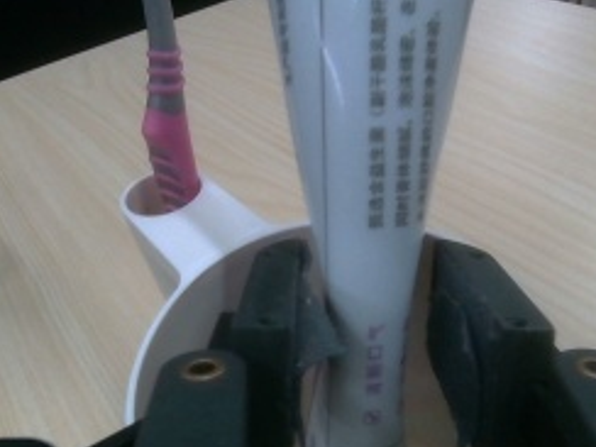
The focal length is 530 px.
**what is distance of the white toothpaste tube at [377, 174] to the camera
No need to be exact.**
Roughly 7 cm

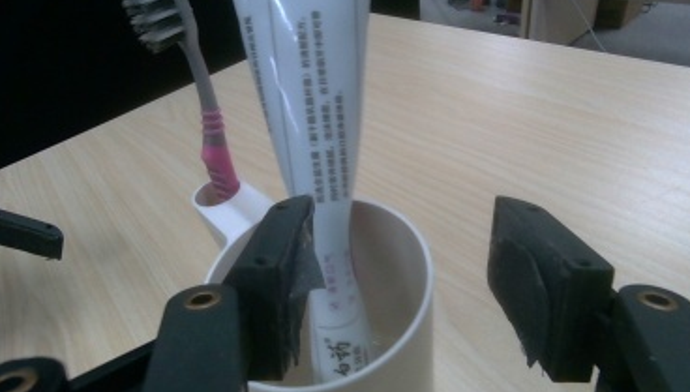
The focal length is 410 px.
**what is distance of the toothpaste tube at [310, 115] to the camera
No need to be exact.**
Roughly 12 cm

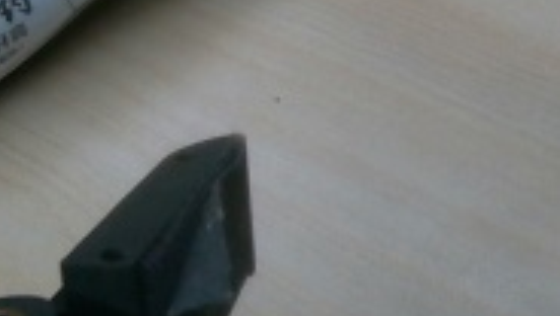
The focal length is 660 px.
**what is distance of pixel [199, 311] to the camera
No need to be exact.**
Roughly 8 cm

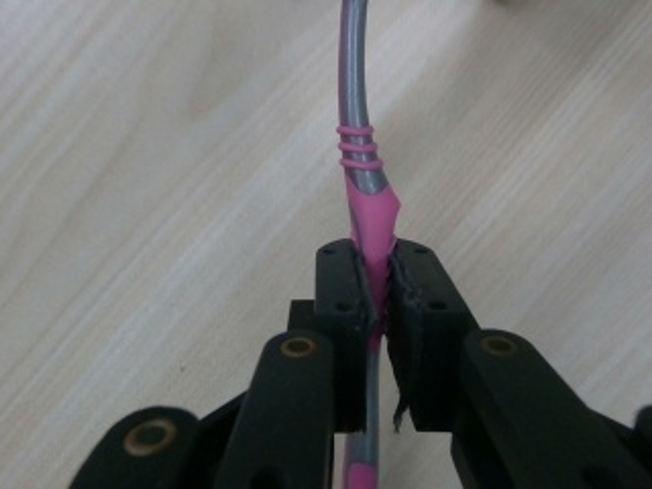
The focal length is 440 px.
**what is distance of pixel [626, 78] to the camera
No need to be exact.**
Roughly 15 cm

